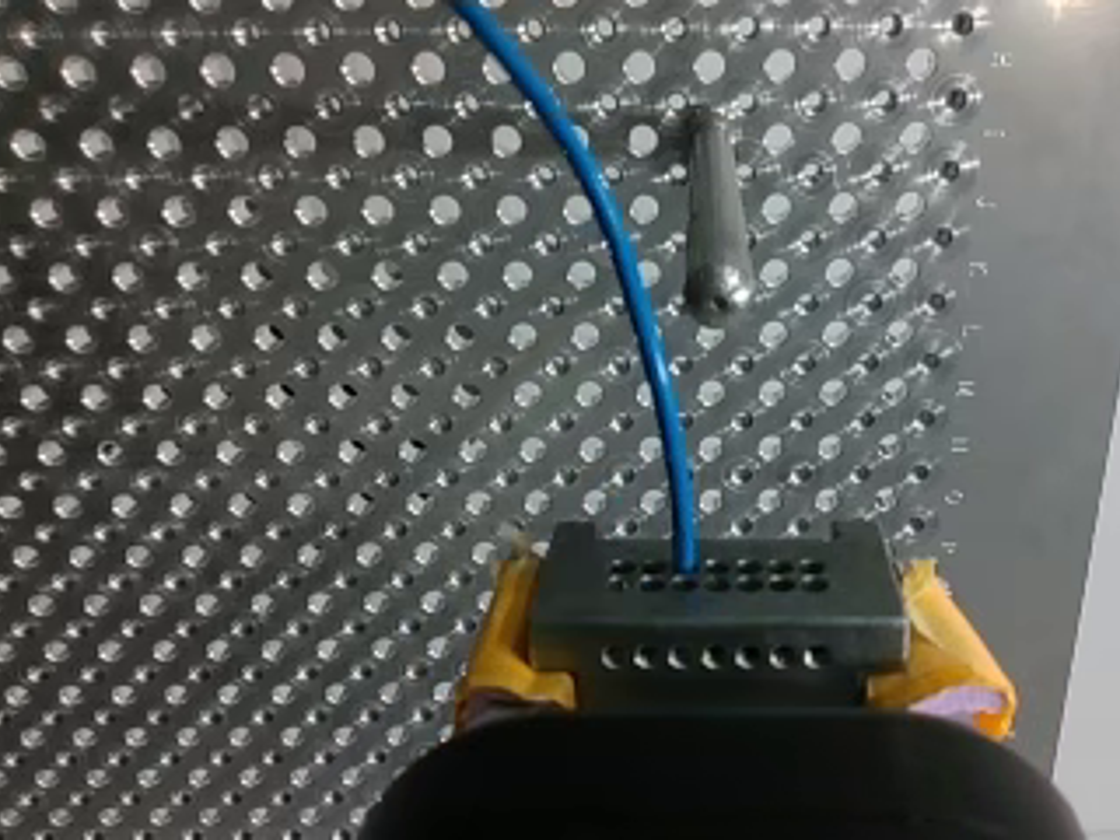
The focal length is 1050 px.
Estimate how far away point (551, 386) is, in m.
0.34
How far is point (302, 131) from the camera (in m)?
0.31
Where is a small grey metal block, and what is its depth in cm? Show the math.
Pixel: (768, 631)
Edge pixels: (533, 616), (904, 616)
Apparent size = 904 - 533 = 371 px
Physical size: about 4.1 cm
Depth = focal length * physical size / apparent size = 1050 * 4.1 / 371 = 11.6 cm
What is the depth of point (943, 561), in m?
0.37
